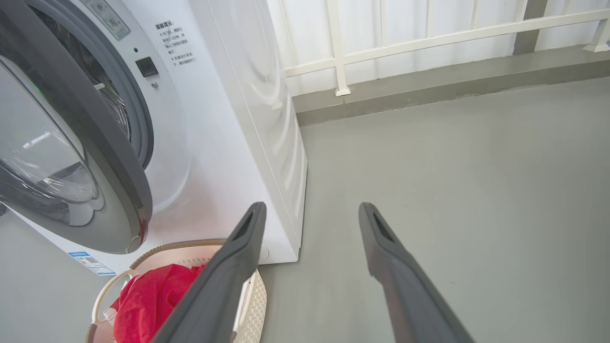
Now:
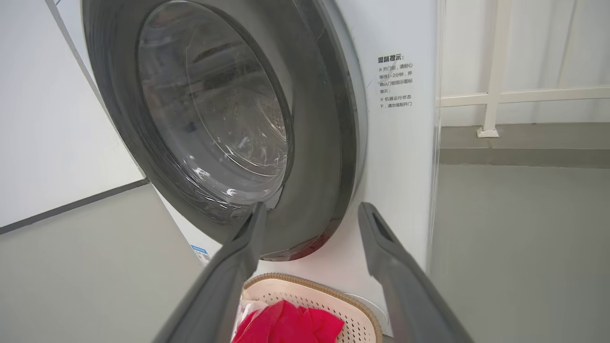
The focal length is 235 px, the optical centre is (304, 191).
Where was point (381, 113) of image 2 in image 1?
[176, 71]
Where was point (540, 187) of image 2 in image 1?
[381, 127]
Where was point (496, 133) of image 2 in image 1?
[348, 91]
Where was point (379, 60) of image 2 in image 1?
[157, 27]
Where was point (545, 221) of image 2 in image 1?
[383, 150]
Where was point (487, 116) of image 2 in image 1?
[338, 77]
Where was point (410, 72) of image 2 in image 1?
[183, 34]
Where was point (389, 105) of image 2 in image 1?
[179, 62]
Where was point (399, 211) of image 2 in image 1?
[228, 151]
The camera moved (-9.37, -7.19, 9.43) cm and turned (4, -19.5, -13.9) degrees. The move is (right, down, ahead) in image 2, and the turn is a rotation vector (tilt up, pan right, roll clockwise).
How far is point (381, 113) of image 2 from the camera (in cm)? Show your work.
In image 1: (176, 71)
Lens distortion: small
With the camera's turn undone = (176, 71) rotated by (-4, 19.5, 13.9) degrees = (294, 86)
Parallax in x = 294 - 381 = -87 px
Pixels from centre = 294 - 304 = -10 px
Depth = (focal length * move right - pixels from centre * move ahead) / parallax = (235 * (-9.37) - (-10) * 9.43) / (-87) = (-2201.95 - (-94.3)) / (-87) = -2107.65 / (-87) = 24.2 cm
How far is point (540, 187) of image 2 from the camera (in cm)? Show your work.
In image 1: (381, 127)
Lens distortion: too large to triangulate
Depth ≈ 77.1 cm
